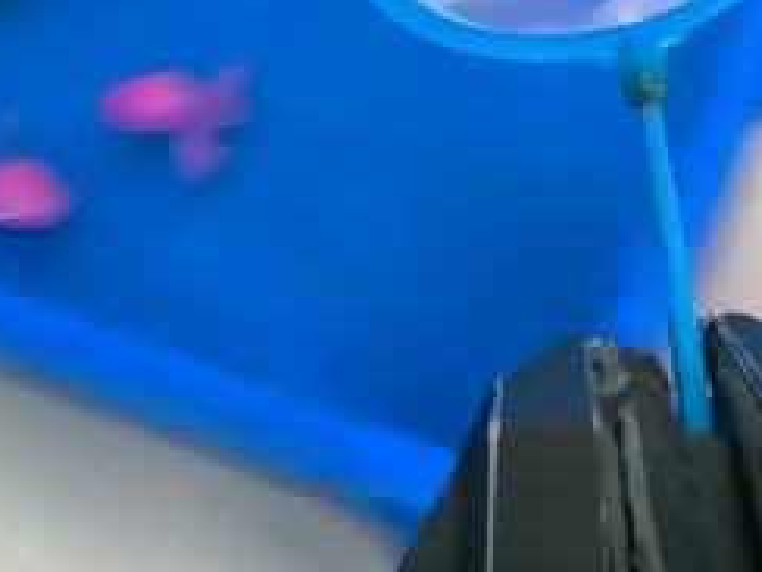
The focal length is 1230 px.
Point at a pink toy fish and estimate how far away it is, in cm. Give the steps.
Location: (163, 104)
Edges: (117, 128), (248, 121)
Apparent span = √((248 − 117)² + (128 − 121)²) = 131 px
True span ≈ 3.3 cm
Distance from the camera = focal length × true span ÷ apparent span = 1230 × 3.3 ÷ 131 = 31.0 cm
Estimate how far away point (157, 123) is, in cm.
30.7
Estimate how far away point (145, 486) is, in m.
0.275
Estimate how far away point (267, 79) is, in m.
0.314
